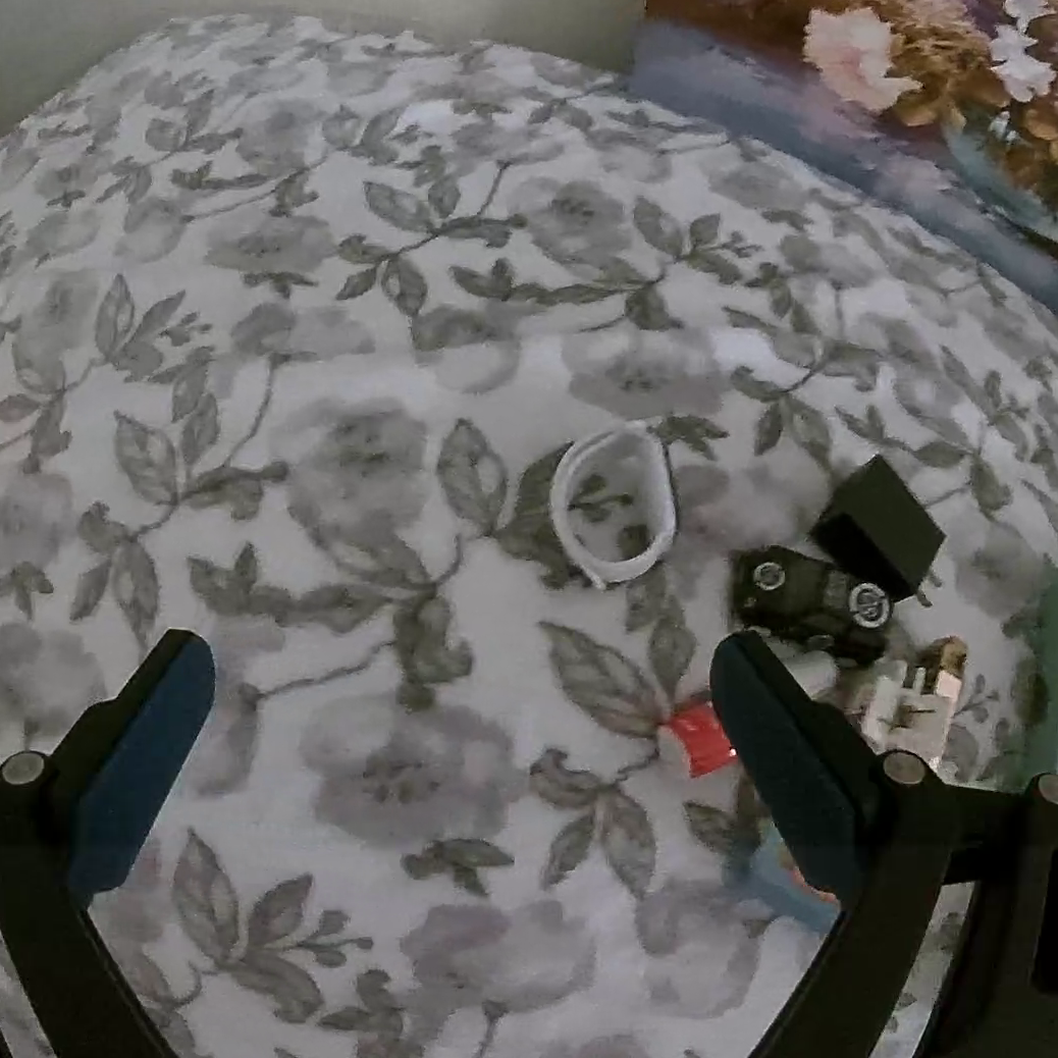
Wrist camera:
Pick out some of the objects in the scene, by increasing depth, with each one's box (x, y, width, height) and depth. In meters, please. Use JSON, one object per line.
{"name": "blue object", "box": [727, 825, 114, 109], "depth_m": 0.158}
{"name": "red cap", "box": [659, 699, 77, 79], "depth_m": 0.183}
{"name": "black toy car", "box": [730, 546, 162, 119], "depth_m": 0.205}
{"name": "black cube", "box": [812, 456, 133, 144], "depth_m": 0.209}
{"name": "white ring", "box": [548, 421, 129, 168], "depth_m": 0.234}

